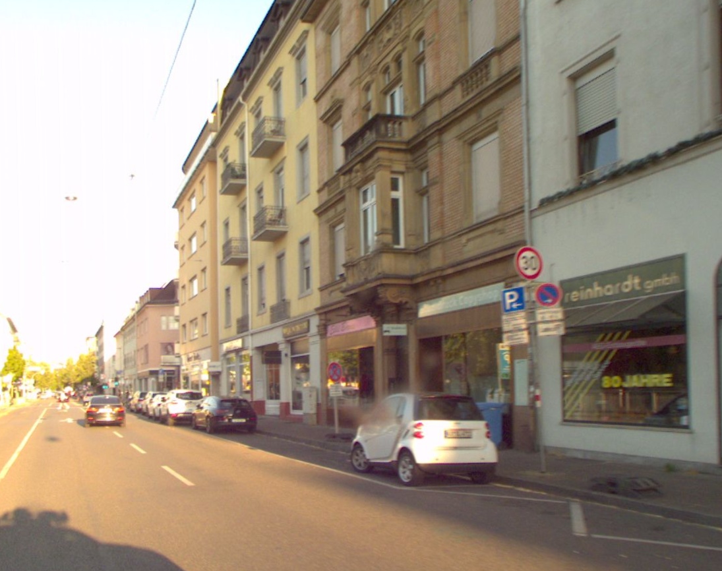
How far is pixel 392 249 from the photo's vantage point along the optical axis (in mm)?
18909

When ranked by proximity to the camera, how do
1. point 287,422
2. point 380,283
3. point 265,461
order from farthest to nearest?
point 287,422 > point 380,283 > point 265,461

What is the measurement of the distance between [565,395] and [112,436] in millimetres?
14131

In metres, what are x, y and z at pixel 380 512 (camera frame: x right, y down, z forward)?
(0.20, 2.82, 8.02)

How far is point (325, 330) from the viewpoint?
2444cm

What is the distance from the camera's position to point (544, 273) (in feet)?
48.6

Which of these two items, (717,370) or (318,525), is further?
(717,370)

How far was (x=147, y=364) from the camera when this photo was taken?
70321 millimetres

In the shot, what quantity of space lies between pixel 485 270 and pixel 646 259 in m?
4.30

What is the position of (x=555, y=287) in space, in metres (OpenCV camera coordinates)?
(3.14, 0.11, 12.07)

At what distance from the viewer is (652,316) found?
14011 mm

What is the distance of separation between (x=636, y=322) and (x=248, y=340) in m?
23.9

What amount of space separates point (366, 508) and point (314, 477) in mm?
3224

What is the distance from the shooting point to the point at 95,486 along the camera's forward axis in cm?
934

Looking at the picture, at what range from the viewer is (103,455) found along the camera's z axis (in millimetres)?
14459

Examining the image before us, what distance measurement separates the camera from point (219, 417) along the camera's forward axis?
72.5 feet

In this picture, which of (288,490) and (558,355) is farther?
(558,355)

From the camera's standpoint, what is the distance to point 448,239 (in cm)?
1792

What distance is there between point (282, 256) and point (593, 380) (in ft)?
61.2

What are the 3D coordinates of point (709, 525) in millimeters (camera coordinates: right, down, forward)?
(3921, 2797, 8209)

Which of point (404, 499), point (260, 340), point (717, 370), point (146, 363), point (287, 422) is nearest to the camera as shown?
point (404, 499)

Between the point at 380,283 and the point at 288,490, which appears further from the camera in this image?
the point at 380,283

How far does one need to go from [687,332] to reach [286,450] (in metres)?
9.40
